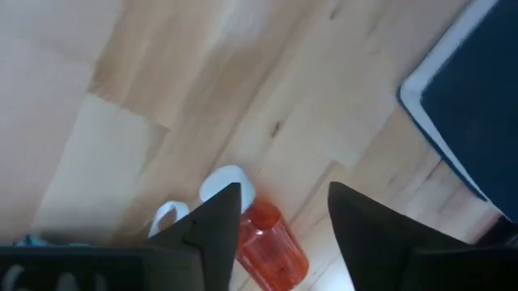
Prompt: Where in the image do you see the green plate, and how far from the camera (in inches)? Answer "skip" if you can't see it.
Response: skip

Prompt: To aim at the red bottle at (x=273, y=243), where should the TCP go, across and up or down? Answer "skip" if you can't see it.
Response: Left 0.1 in, down 2.8 in

